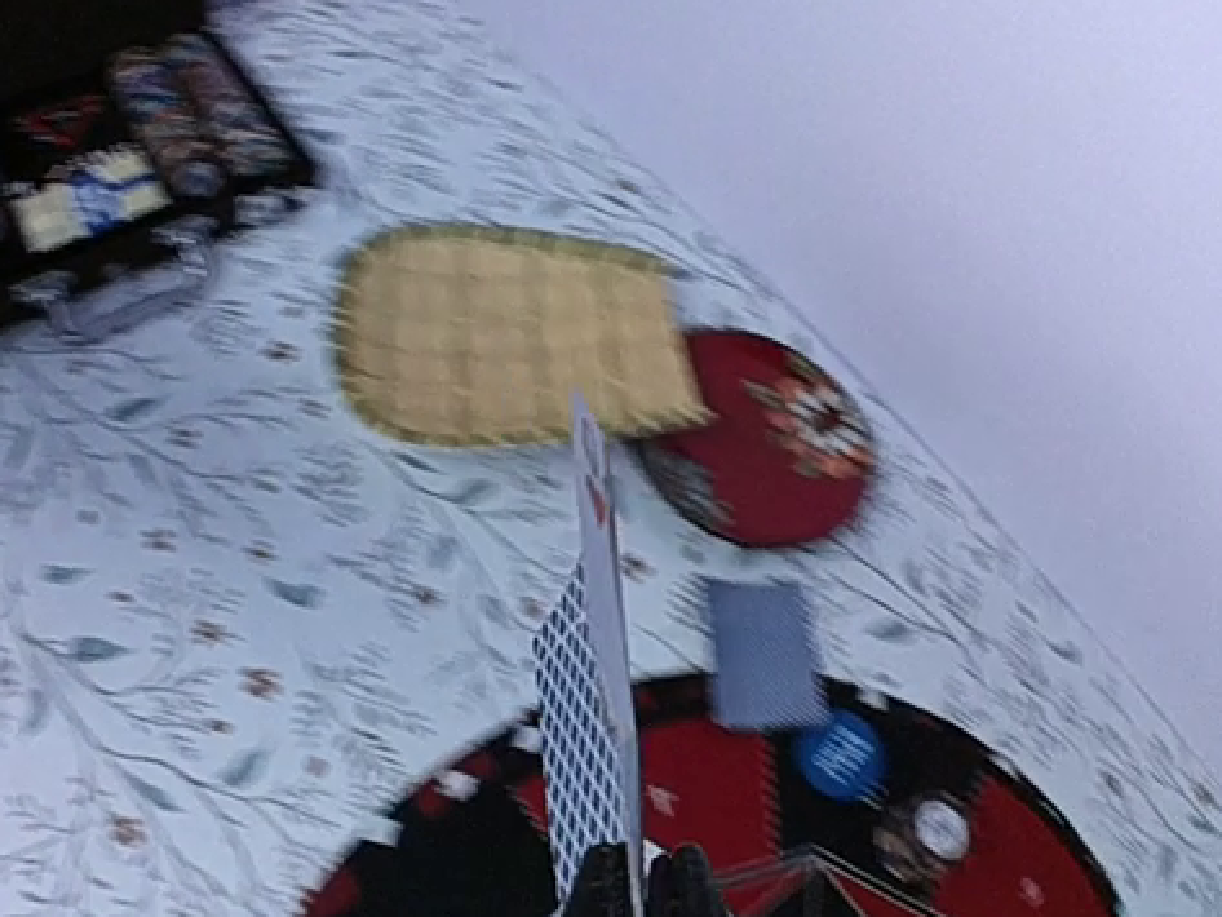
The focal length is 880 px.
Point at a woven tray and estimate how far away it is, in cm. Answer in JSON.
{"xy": [471, 331], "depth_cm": 51.7}
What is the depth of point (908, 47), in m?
0.464
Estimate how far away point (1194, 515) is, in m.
0.439
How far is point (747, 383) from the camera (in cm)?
55.2
